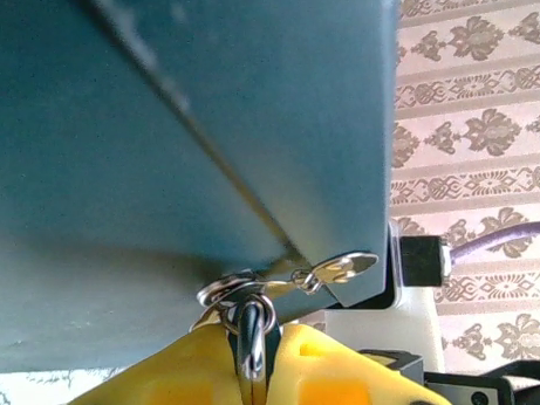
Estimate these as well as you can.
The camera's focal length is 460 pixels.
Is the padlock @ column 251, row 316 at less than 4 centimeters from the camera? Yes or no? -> no
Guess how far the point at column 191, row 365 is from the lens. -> 7.6 centimeters
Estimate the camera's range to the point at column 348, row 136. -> 5.6 centimeters
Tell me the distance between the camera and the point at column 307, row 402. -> 7.0 centimeters
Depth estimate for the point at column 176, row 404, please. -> 7.2 centimeters
